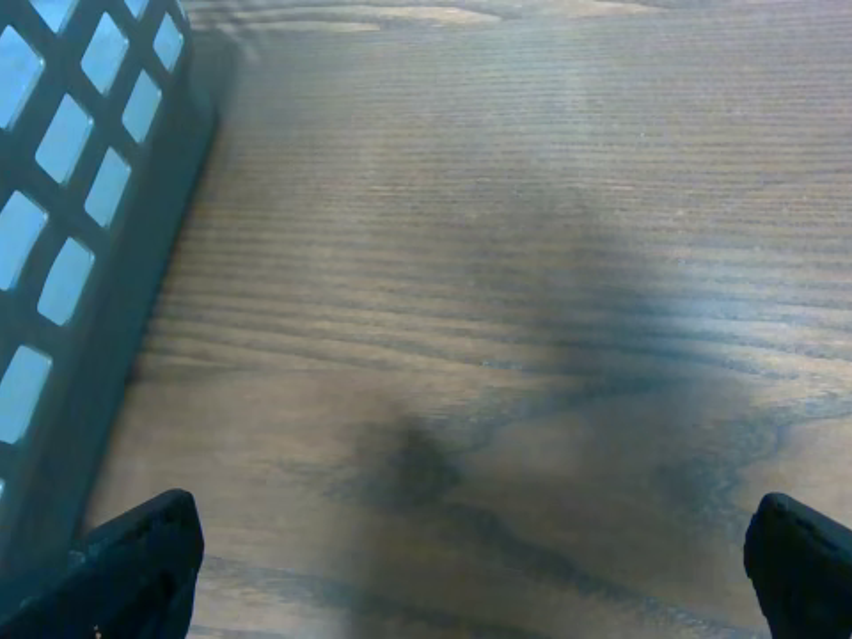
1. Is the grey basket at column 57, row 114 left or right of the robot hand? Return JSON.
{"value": "left"}
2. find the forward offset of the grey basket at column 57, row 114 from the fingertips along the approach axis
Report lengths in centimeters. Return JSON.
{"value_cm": 10.1}
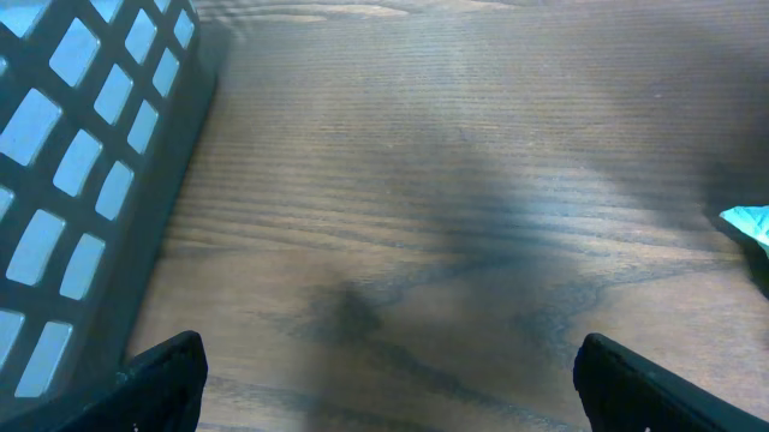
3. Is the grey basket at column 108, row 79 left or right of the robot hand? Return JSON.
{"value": "left"}
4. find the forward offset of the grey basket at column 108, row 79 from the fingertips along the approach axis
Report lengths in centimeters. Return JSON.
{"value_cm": 10.1}
